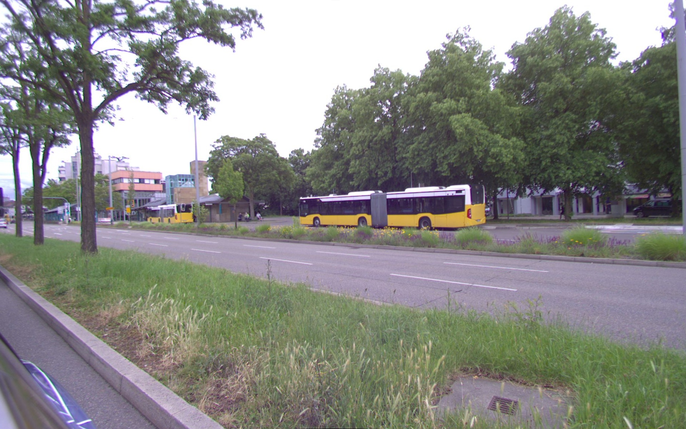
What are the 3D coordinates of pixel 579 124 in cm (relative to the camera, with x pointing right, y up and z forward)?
(1722, 618, 2542)

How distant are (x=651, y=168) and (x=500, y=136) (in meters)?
12.3

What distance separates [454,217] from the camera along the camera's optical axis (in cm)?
2389

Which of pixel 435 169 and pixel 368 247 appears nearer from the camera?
pixel 368 247

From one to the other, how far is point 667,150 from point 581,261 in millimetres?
21525

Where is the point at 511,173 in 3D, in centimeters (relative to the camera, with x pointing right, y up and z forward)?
(1242, 277, 2547)

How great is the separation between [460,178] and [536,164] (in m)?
5.50

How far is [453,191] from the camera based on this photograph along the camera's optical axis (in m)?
23.8

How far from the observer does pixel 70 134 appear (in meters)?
18.6

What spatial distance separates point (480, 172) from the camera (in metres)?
29.2

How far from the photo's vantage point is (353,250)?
16.4 m

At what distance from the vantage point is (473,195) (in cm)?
2362

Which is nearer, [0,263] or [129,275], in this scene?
[129,275]

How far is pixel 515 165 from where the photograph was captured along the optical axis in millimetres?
24017

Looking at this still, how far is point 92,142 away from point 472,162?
2437 centimetres

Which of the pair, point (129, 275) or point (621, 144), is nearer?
point (129, 275)

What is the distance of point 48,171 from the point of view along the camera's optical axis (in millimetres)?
17753

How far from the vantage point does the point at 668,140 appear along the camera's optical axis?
87.1 feet

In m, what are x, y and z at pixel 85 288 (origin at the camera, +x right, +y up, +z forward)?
(-4.60, -1.33, 6.50)

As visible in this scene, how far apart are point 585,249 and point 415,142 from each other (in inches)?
716

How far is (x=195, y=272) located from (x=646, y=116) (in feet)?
97.7

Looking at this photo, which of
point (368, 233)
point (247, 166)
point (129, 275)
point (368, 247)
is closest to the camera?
point (129, 275)

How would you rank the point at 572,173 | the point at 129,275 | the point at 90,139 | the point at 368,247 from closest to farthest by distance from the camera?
the point at 129,275 < the point at 90,139 < the point at 368,247 < the point at 572,173
